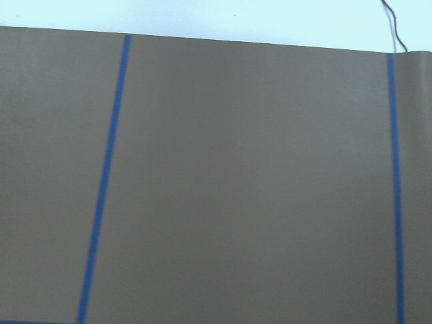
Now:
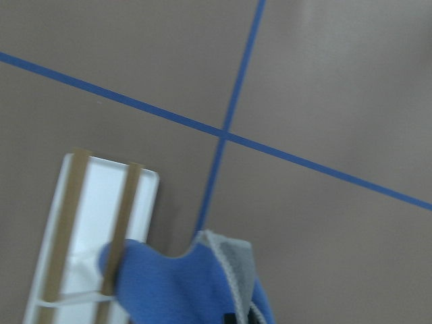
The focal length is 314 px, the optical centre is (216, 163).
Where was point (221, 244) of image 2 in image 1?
out of view
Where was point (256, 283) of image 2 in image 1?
out of view
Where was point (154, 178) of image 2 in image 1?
out of view
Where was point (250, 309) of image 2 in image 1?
out of view
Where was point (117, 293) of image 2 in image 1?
out of view
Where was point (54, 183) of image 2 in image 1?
out of view
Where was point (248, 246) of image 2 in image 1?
out of view
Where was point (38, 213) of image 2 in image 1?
out of view
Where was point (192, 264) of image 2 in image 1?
out of view
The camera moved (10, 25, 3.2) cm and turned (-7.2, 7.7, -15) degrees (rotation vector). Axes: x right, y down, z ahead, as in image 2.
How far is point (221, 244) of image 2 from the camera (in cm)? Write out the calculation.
Same point in image 1: out of view, so can't triangulate
Depth by eye ≈ 19.9 cm
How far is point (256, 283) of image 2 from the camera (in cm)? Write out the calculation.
Same point in image 1: out of view, so can't triangulate
Depth by eye ≈ 20.5 cm
